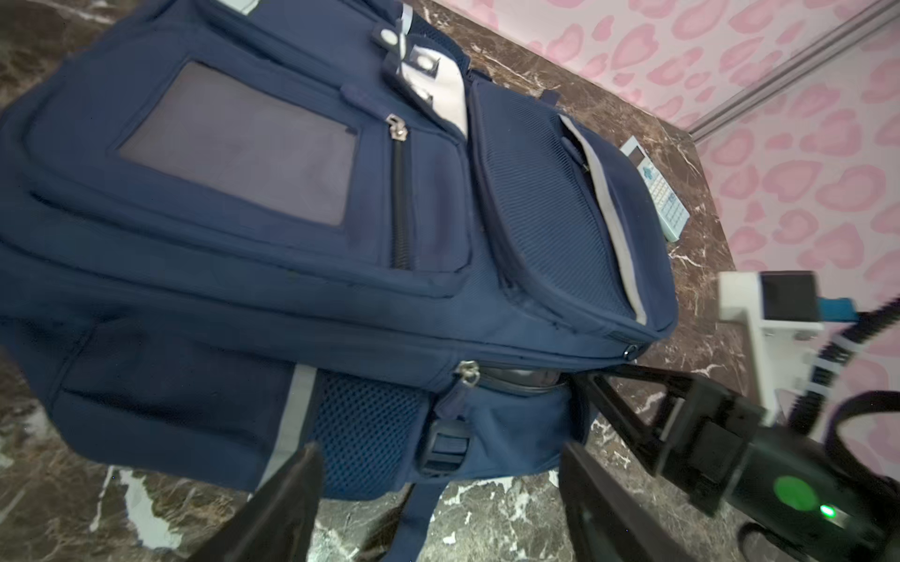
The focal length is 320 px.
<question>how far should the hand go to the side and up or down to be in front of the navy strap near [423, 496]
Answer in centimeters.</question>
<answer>Left by 1cm and down by 15cm</answer>
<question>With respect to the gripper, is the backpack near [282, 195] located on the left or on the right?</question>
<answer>Left</answer>
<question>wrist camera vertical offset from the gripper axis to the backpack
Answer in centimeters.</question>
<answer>Up by 6cm</answer>
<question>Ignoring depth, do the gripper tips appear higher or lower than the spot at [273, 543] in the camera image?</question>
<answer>Higher</answer>
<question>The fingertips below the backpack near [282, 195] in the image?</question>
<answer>Yes</answer>
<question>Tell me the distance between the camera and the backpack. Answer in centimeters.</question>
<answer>14cm</answer>
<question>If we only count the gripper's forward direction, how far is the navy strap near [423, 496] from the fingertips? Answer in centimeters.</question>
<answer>8cm</answer>
